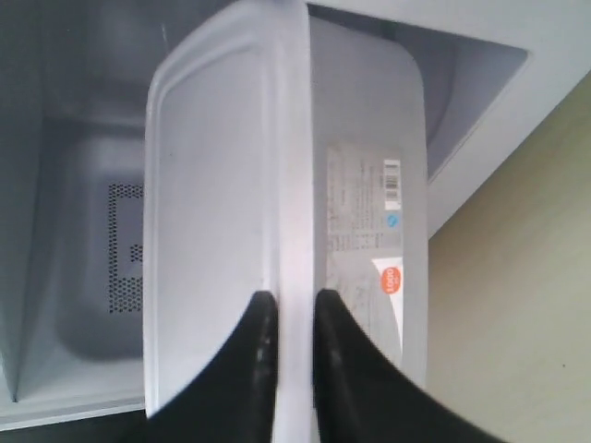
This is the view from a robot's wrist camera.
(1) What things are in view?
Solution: Pale plastic object with a label, grey box-like interior, black gripper fingers
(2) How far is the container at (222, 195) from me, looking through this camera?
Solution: Roughly 15.5cm.
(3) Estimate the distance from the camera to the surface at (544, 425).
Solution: Roughly 20.0cm.
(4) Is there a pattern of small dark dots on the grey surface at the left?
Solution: Yes, there is
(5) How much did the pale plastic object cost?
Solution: Can't tell from the photo
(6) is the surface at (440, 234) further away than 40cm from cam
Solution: Nope.
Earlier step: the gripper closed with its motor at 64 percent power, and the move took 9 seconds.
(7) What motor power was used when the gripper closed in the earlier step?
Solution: The gripper closed with its motor at 64 percent power.
